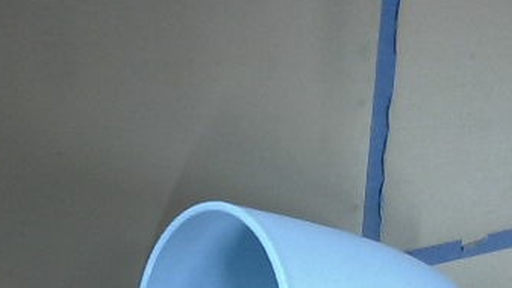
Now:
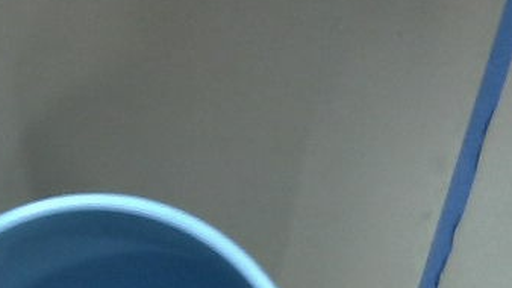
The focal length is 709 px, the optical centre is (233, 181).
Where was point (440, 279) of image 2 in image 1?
[385, 159]
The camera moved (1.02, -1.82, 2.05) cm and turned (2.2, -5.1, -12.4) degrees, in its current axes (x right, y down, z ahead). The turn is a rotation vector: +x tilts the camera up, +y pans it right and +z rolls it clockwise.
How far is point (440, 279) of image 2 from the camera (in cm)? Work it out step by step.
In image 1: (385, 159)
Lens distortion: small
Without the rotation = (385, 159) rotated by (-2.2, 5.1, 12.4) degrees = (450, 227)
Disparity in y = 227 - 279 = -52 px
Pixels from centre = 227 - 181 = 46 px
Depth = (focal length * move down - pixels from centre * move ahead) / disparity = (709 * (-1.82) - 46 * 2.05) / (-52) = (-1290.38 - 94.3) / (-52) = -1384.68 / (-52) = 26.6 cm
